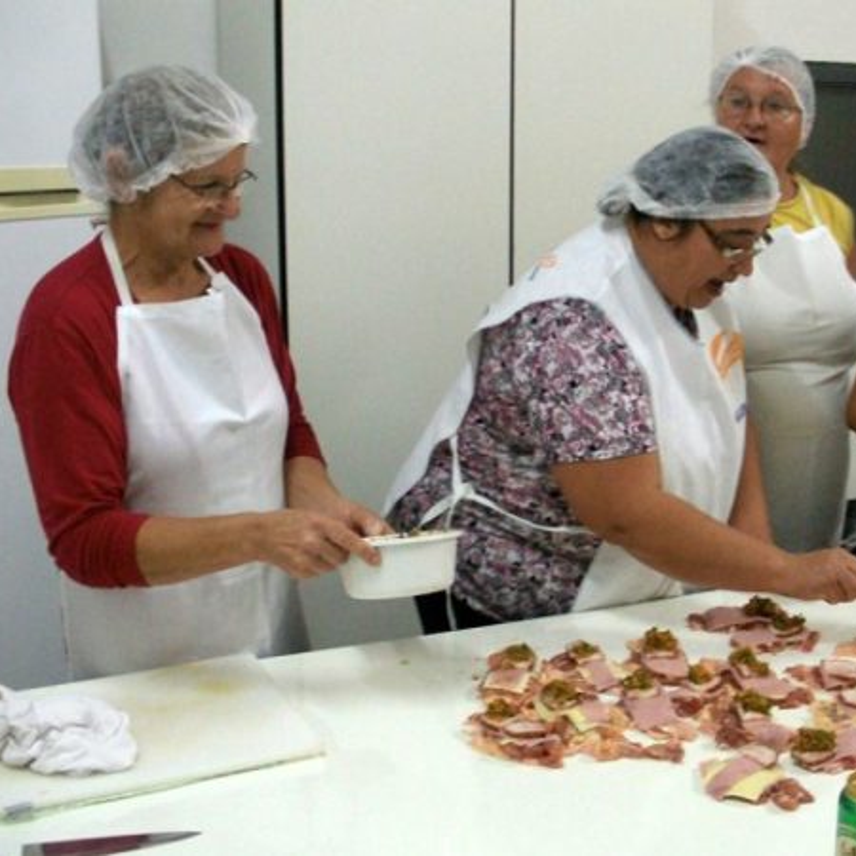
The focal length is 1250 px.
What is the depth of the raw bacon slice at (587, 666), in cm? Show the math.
Endpoints: (547, 659), (620, 683)
Actual size ≈ 9.8 cm
Size in pixels = √((620 - 547)² + (683 - 659)²) = 77 px
Depth = focal length × actual size / size in pixels = 1250 × 9.8 / 77 = 159.1 cm
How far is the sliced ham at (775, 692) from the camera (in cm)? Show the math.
Endpoints: (739, 682), (812, 700)
Actual size ≈ 9.3 cm
Size in pixels = √((812 - 739)² + (700 - 682)²) = 75 px
Depth = focal length × actual size / size in pixels = 1250 × 9.3 / 75 = 155.0 cm
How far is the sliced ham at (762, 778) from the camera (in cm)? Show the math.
Endpoints: (699, 778), (812, 795)
Actual size ≈ 12.0 cm
Size in pixels = √((812 - 699)² + (795 - 778)²) = 114 px
Depth = focal length × actual size / size in pixels = 1250 × 12.0 / 114 = 131.6 cm
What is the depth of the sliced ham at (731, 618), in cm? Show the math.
Endpoints: (686, 620), (766, 620)
Actual size ≈ 11.3 cm
Size in pixels = 766 - 686 = 80 px
Depth = focal length × actual size / size in pixels = 1250 × 11.3 / 80 = 176.6 cm
